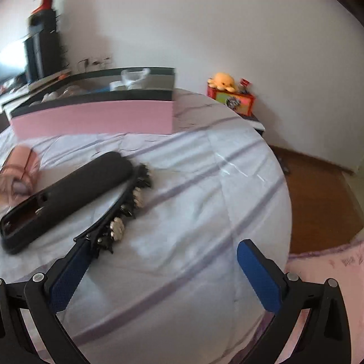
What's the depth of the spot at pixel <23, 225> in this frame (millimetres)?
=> 92
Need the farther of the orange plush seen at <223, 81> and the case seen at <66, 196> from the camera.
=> orange plush
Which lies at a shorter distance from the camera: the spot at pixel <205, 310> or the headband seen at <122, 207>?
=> spot at pixel <205, 310>
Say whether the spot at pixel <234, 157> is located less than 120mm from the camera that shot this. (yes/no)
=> no
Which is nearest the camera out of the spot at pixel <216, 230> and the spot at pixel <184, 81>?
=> spot at pixel <216, 230>
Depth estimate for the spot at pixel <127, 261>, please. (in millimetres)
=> 99
